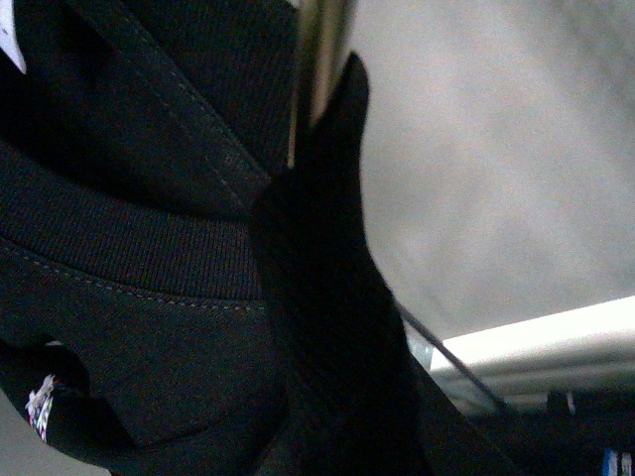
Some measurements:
Question: I'd like the distance from the camera to point (226, 359). (Unit: cm) Leave out the unit.
Answer: 10.0

Question: When you look at this picture and think about how far things are from the camera, which would you say is nearer, point (36, 218) or point (320, 292)?
Answer: point (320, 292)

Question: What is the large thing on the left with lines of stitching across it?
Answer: It is a piece of dark fabric with stitched seams, possibly clothing or a bag.

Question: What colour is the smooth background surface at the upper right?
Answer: Pale grey

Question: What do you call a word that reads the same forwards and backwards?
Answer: It is called a palindrome.

Question: When you look at this picture and think about how far things are from the camera, which would you say is nearer, point (97, 275) or the point at pixel (317, 59)?
Answer: point at pixel (317, 59)

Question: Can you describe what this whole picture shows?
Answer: A close, dim view shows dark fabric with stitched seams filling the left side, and a dark, blurry pointed shape rising in front of it. Behind them is a pale grey surface, with a bright pale band crossing the lower right. A blurry tan shape comes down from the top edge.

